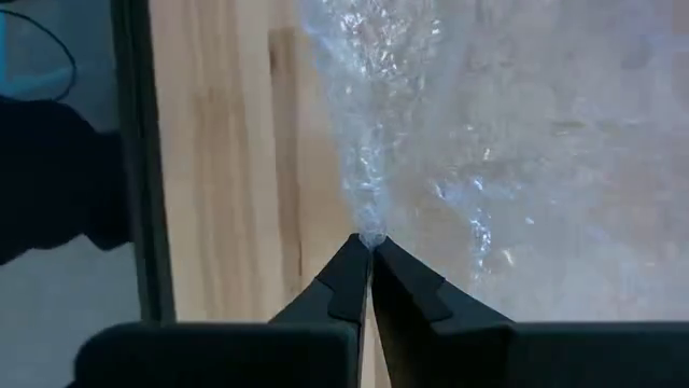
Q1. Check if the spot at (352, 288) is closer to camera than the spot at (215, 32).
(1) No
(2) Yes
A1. (2)

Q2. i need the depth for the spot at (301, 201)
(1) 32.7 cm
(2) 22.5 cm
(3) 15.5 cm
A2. (3)

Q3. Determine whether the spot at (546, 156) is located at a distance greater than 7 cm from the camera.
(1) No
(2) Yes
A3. (2)

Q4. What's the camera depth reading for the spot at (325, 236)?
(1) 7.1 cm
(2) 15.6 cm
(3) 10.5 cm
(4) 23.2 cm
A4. (2)

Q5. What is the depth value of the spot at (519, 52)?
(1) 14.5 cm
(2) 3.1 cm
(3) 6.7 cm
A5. (1)

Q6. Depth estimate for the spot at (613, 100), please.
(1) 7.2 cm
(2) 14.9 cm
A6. (2)

